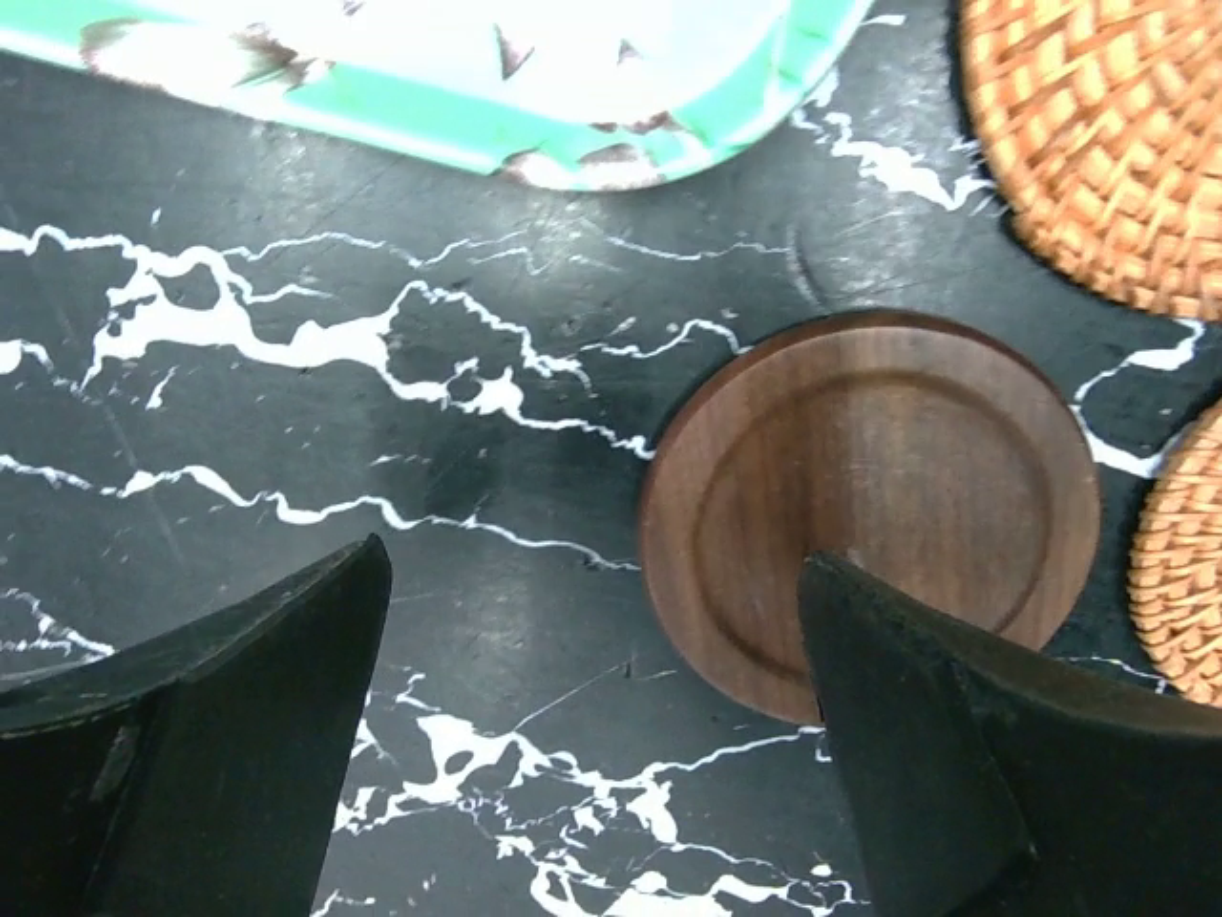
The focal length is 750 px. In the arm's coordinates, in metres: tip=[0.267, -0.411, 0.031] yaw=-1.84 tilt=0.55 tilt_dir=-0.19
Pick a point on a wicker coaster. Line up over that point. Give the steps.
Wicker coaster: at (1093, 94)
Going straight down, the gripper lands at: (591, 535)
Offset right in the image ≈ 0.083 m
Offset up in the image ≈ 0.084 m
Image right, in the arm's axes = (cos(yaw), sin(yaw)) = (cos(-1.84), sin(-1.84)) = (-0.266, -0.964)
Image up, in the arm's axes = (-sin(yaw), cos(yaw)) = (0.964, -0.266)
Move = offset right × image right + offset up × image up = 0.083 × (-0.266, -0.964) + 0.084 × (0.964, -0.266) = (0.059, -0.102) m
Target = tip + move = (0.267, -0.411) + (0.059, -0.102) = (0.326, -0.513) m
Length of the move = √(0.059² + (-0.102)²) = 0.118 m
Lined up before the move (within 0.02 m)? 0.118 ≥ 0.02, so no
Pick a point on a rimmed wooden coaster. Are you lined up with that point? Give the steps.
Rimmed wooden coaster: at (892, 440)
Going straight down, the gripper lands at: (591, 535)
Offset right in the image ≈ 0.058 m
Offset up in the image ≈ 0.024 m
Image right, in the arm's axes = (cos(yaw), sin(yaw)) = (cos(-1.84), sin(-1.84)) = (-0.266, -0.964)
Image up, in the arm's axes = (-sin(yaw), cos(yaw)) = (0.964, -0.266)
Move = offset right × image right + offset up × image up = 0.058 × (-0.266, -0.964) + 0.024 × (0.964, -0.266) = (0.008, -0.062) m
Target = tip + move = (0.267, -0.411) + (0.008, -0.062) = (0.275, -0.473) m
Length of the move = √(0.008² + (-0.062)²) = 0.063 m
Lined up (within 0.02 m)? 0.063 ≥ 0.02, so no
